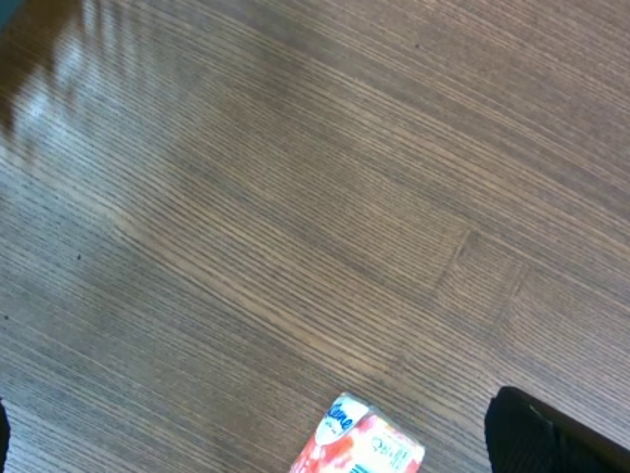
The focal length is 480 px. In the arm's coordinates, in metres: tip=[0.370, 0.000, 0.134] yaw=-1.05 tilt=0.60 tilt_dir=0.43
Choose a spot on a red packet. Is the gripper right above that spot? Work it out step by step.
Red packet: pixel (355, 466)
Where the gripper would land: (228, 354)
Offset right in the picture: about 0.050 m
Offset up in the picture: about -0.039 m
Picture right, in the arm's axes = (cos(yaw), sin(yaw)) = (cos(-1.05), sin(-1.05)) = (0.498, -0.867)
Picture up, in the arm's axes = (-sin(yaw), cos(yaw)) = (0.867, 0.498)
Move = offset right * picture right + offset up * picture up = 0.050 * (0.498, -0.867) + (-0.039) * (0.867, 0.498) = (-0.009, -0.063) m
New position = tip + move = (0.370, 0.000) + (-0.009, -0.063) = (0.361, -0.063) m
Distance to move = sqrt((-0.009)^2 + (-0.063)^2) = 0.064 m
Lined up (within 0.02 m)? 0.064 >= 0.02, so no
